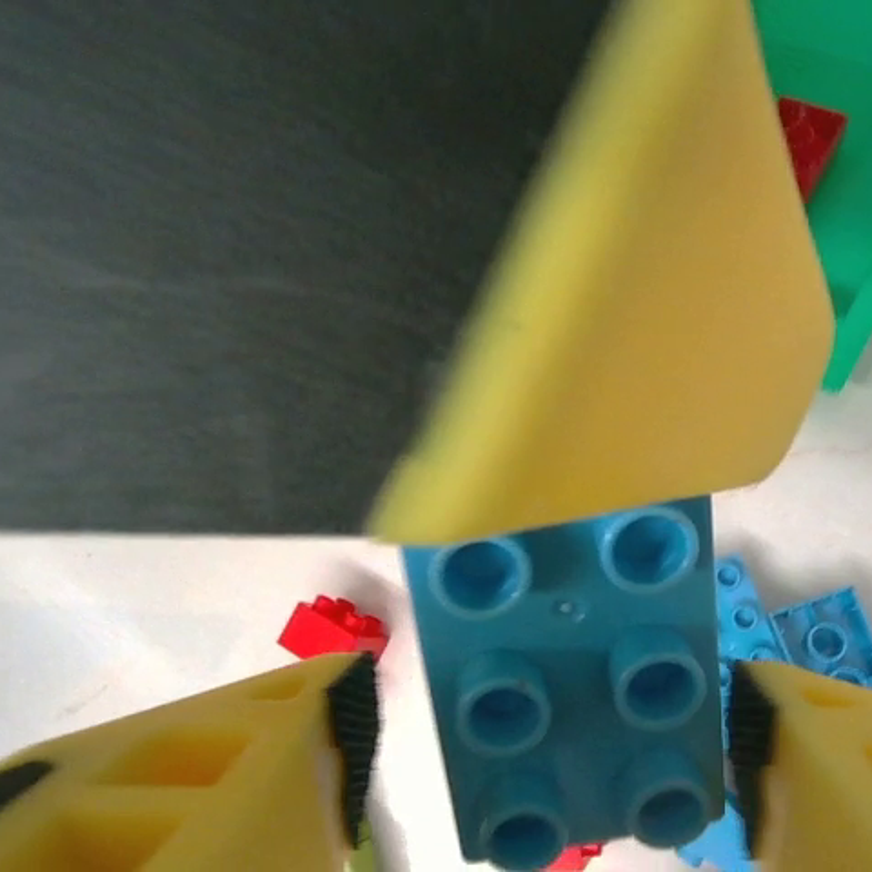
Input: what correction lines the end effector up with the blue lego at (569, 634)? horizontal and vertical
Reply in plain English.
Output: In the plane normal to the approach direction, the tool must move to align with the blue lego at (569, 634) by 0.2 centimeters right and 1.4 centimeters up.
